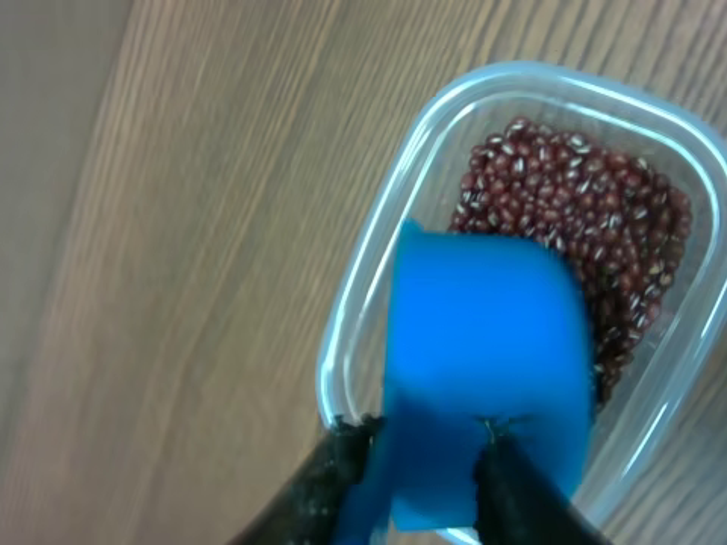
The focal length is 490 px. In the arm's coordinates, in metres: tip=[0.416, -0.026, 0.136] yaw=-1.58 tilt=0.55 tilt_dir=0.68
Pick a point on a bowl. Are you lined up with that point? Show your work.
Bowl: at (568, 99)
Spot straight below the gripper: (443, 438)
Gap right in the picture ≈ 0.017 m
Gap up in the picture ≈ 0.089 m
Picture right, in the arm's axes = (cos(yaw), sin(yaw)) = (cos(-1.58), sin(-1.58)) = (-0.009, -1.000)
Picture up, in the arm's axes = (-sin(yaw), cos(yaw)) = (1.000, -0.009)
Move = gap right · picture right + gap up · picture up = 0.017 · (-0.009, -1.000) + 0.089 · (1.000, -0.009) = (0.089, -0.018) m
Target = tip + move = (0.416, -0.026) + (0.089, -0.018) = (0.505, -0.044) m
Distance to move = √(0.089² + (-0.018)²) = 0.091 m
Lined up (within 0.02 m)? 0.091 ≥ 0.02, so no
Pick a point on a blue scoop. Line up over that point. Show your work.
Blue scoop: at (488, 339)
Spot straight below the gripper: (443, 438)
Gap right in the picture ≈ 0.007 m
Gap up in the picture ≈ 0.020 m
Picture right, in the arm's axes = (cos(yaw), sin(yaw)) = (cos(-1.58), sin(-1.58)) = (-0.009, -1.000)
Picture up, in the arm's axes = (-sin(yaw), cos(yaw)) = (1.000, -0.009)
Move = gap right · picture right + gap up · picture up = 0.007 · (-0.009, -1.000) + 0.020 · (1.000, -0.009) = (0.020, -0.007) m
Target = tip + move = (0.416, -0.026) + (0.020, -0.007) = (0.436, -0.033) m
Distance to move = √(0.020² + (-0.007)²) = 0.021 m
Lined up to begin with (within 0.02 m)? 0.021 ≥ 0.02, so no
